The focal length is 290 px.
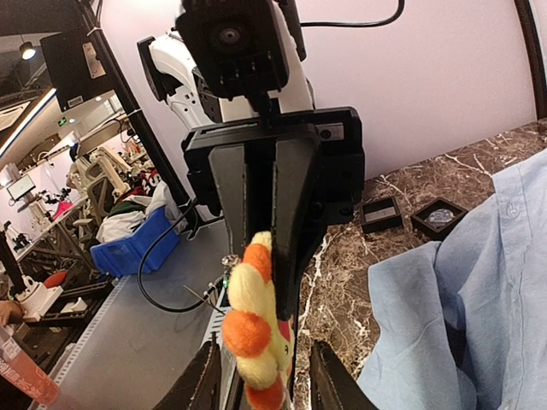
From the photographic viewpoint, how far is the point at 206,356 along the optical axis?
0.08m

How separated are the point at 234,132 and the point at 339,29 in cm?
52.8

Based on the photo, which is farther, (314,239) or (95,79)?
(95,79)

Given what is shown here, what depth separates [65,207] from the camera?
3.17 m

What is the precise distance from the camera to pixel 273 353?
0.09 meters

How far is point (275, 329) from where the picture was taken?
96 millimetres

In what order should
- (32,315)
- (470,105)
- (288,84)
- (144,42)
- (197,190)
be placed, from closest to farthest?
(288,84)
(197,190)
(144,42)
(470,105)
(32,315)

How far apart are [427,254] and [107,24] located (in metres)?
0.83

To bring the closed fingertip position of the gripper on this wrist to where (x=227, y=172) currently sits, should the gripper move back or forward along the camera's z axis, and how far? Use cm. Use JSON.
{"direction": "forward", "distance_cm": 4.2}

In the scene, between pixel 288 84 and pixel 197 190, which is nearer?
pixel 288 84

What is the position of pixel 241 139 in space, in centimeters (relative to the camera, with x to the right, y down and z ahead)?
(-1.2, -3.3, 14.4)

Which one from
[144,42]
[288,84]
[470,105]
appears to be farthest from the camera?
[470,105]

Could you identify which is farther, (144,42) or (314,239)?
(144,42)

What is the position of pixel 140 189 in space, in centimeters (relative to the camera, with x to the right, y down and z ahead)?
(-37.6, -4.9, 82.2)

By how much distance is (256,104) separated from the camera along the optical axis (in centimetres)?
14.8

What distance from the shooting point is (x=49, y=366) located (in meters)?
0.47

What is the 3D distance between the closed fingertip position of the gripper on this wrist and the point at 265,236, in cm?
4.6

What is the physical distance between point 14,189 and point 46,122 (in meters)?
2.36

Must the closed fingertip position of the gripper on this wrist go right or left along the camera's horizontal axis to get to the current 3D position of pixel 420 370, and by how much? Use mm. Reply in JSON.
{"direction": "right", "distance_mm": 124}

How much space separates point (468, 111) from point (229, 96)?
2.220 feet

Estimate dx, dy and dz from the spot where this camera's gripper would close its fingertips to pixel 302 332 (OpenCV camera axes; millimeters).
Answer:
(47, 112, 258)

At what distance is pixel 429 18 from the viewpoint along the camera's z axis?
482 mm

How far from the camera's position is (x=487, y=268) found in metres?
0.19

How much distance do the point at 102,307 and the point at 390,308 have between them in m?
0.66

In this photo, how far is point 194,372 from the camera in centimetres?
7.1

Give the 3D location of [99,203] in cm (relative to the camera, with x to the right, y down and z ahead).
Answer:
(-156.5, -1.8, 245.1)

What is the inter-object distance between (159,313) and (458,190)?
1.980ft
